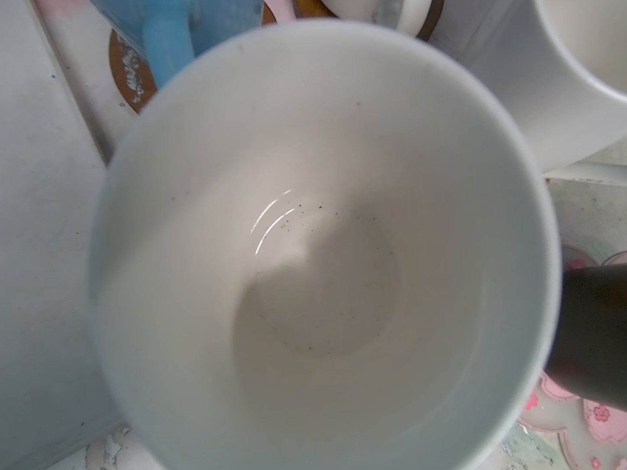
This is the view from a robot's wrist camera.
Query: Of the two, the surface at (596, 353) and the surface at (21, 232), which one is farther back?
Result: My answer is the surface at (21, 232).
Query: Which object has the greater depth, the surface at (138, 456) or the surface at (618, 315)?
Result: the surface at (138, 456)
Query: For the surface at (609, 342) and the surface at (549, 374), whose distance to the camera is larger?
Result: I'd go with the surface at (549, 374).
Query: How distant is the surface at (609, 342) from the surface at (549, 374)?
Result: The distance is about 2.2 in.
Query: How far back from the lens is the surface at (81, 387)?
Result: About 6.7 in.
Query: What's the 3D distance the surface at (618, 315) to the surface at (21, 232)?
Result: Approximately 13.2 in.
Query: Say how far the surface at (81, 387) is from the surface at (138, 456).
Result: It comes to 2.0 in.
